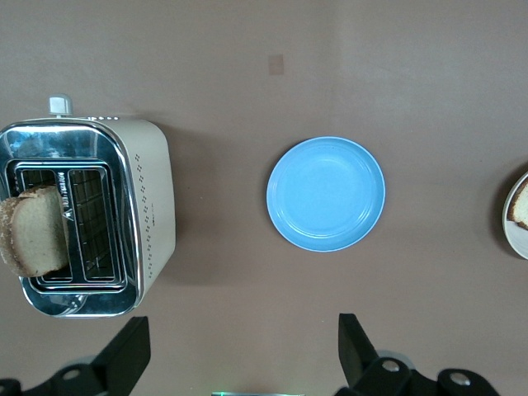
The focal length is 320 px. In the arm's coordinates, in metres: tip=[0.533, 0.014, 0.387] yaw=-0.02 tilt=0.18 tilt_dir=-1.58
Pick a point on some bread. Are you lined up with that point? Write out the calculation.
Bread: at (34, 247)
Where the gripper would land: (259, 176)
Offset right in the picture ≈ -0.249 m
Offset up in the picture ≈ -0.035 m
Picture right, in the arm's axes = (cos(yaw), sin(yaw)) = (cos(-0.02), sin(-0.02)) = (1.000, -0.020)
Picture up, in the arm's axes = (-sin(yaw), cos(yaw)) = (0.020, 1.000)
Move = offset right × picture right + offset up × picture up = -0.249 × (1.000, -0.020) + (-0.035) × (0.020, 1.000) = (-0.250, -0.030) m
Target = tip + move = (0.533, 0.014) + (-0.250, -0.030) = (0.283, -0.016) m
Distance to move = √((-0.250)² + (-0.030)²) = 0.252 m
Lined up (within 0.02 m)? 0.252 ≥ 0.02, so no
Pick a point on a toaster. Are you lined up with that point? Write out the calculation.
Toaster: at (107, 164)
Where the gripper would land: (259, 176)
Offset right in the picture ≈ -0.166 m
Offset up in the picture ≈ 0.053 m
Picture right, in the arm's axes = (cos(yaw), sin(yaw)) = (cos(-0.02), sin(-0.02)) = (1.000, -0.020)
Picture up, in the arm's axes = (-sin(yaw), cos(yaw)) = (0.020, 1.000)
Move = offset right × picture right + offset up × picture up = -0.166 × (1.000, -0.020) + 0.053 × (0.020, 1.000) = (-0.165, 0.056) m
Target = tip + move = (0.533, 0.014) + (-0.165, 0.056) = (0.368, 0.070) m
Distance to move = √((-0.165)² + 0.056²) = 0.174 m
Lined up (within 0.02 m)? 0.174 ≥ 0.02, so no
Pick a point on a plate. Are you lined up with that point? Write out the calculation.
Plate: at (325, 194)
Where the gripper would land: (259, 176)
Offset right in the picture ≈ 0.112 m
Offset up in the picture ≈ -0.032 m
Picture right, in the arm's axes = (cos(yaw), sin(yaw)) = (cos(-0.02), sin(-0.02)) = (1.000, -0.020)
Picture up, in the arm's axes = (-sin(yaw), cos(yaw)) = (0.020, 1.000)
Move = offset right × picture right + offset up × picture up = 0.112 × (1.000, -0.020) + (-0.032) × (0.020, 1.000) = (0.111, -0.034) m
Target = tip + move = (0.533, 0.014) + (0.111, -0.034) = (0.644, -0.020) m
Distance to move = √(0.111² + (-0.034)²) = 0.116 m
Lined up (within 0.02 m)? 0.116 ≥ 0.02, so no
